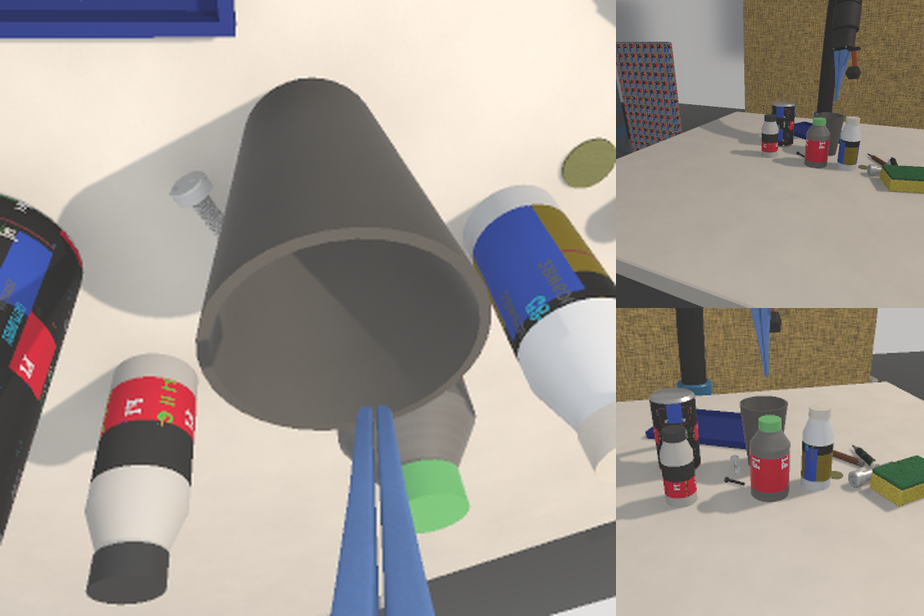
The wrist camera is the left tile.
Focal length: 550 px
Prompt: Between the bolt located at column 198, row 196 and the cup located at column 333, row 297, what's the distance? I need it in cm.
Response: Roughly 6 cm.

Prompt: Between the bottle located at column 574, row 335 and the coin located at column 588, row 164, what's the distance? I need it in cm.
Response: Roughly 9 cm.

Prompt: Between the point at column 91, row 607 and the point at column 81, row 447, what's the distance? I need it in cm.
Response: Roughly 26 cm.

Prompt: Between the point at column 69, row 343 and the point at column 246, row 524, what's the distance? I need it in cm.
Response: Roughly 22 cm.

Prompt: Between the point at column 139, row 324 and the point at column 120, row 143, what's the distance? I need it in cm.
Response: Roughly 9 cm.

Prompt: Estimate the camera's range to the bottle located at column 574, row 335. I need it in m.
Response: Roughly 0.17 m.

